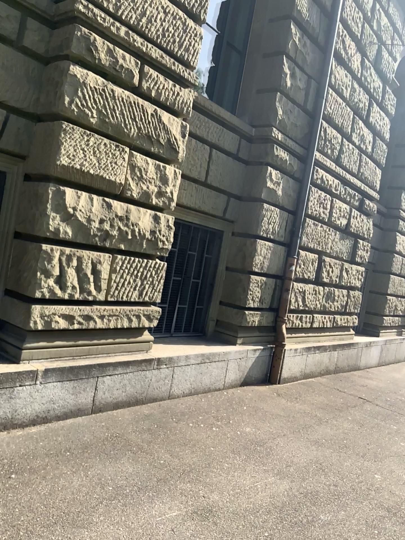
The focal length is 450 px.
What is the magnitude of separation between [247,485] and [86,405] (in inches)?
63.4

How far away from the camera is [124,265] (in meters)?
4.45

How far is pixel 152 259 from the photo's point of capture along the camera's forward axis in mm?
4781

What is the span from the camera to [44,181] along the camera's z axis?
152 inches

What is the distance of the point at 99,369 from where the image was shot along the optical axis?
4242mm

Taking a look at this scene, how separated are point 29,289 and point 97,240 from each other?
0.72 m

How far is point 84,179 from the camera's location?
3.95 meters

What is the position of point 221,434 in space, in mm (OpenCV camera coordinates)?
(190, 1645, 4367)

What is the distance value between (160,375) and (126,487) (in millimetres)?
1813

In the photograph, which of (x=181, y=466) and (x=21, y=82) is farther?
(x=21, y=82)

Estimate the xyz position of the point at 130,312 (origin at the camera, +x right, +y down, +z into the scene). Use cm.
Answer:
(-72, 49, 460)

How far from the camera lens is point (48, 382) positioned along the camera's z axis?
3.81 metres

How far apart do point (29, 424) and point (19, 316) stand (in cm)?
89

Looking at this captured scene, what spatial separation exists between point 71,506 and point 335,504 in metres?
2.00

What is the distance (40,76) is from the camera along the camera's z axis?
12.7 feet

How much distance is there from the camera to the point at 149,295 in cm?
482

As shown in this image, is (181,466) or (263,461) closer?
(181,466)

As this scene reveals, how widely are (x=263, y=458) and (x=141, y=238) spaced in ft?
7.79

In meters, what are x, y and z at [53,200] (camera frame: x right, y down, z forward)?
(-1.26, -0.54, 3.81)

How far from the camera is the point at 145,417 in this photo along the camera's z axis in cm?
434
